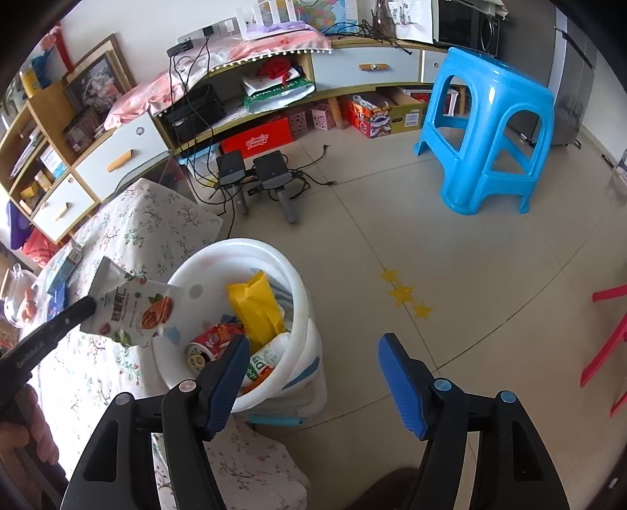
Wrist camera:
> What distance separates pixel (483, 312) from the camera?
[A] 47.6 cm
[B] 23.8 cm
[A] 47.6 cm
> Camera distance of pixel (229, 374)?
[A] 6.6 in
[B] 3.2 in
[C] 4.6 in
[B] 3.2 in
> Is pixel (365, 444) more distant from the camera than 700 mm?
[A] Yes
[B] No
[B] No
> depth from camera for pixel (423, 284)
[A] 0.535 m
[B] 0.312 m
[A] 0.535 m
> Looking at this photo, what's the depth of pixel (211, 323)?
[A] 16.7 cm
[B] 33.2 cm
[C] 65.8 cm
[B] 33.2 cm
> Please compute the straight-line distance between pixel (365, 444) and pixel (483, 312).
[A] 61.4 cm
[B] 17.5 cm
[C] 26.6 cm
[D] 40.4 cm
[D] 40.4 cm
